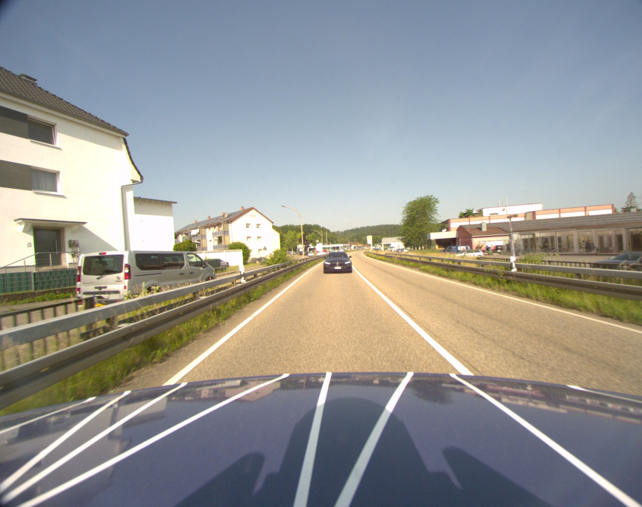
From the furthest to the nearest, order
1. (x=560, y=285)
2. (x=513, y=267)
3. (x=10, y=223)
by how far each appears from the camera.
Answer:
(x=10, y=223)
(x=513, y=267)
(x=560, y=285)

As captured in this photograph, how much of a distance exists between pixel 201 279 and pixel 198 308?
6.55 m

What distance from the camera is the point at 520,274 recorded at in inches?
310

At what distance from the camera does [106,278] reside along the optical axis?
7.38 metres

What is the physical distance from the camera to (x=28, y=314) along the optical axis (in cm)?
949

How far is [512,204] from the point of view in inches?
2685

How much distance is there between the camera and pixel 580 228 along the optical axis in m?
40.1

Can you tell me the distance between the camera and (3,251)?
1262 centimetres

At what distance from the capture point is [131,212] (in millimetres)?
17728

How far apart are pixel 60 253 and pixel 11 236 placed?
208 centimetres

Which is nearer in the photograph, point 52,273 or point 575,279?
point 575,279

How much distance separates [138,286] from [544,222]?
63277mm

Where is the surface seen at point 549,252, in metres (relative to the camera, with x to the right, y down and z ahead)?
(36.13, -0.20, 36.77)

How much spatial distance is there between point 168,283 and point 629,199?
300 ft

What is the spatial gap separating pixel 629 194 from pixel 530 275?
81.4 m

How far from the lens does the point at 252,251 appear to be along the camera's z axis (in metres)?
49.5

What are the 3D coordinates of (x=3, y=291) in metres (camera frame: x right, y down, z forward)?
(-12.78, 1.52, 10.19)

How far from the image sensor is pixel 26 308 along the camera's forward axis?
10139mm

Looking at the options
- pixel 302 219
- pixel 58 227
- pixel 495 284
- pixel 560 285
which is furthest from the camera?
pixel 302 219

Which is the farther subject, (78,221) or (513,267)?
(78,221)

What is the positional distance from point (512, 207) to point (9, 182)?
9118 centimetres

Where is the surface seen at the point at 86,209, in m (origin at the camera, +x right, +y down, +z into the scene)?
(-14.58, -2.73, 15.57)
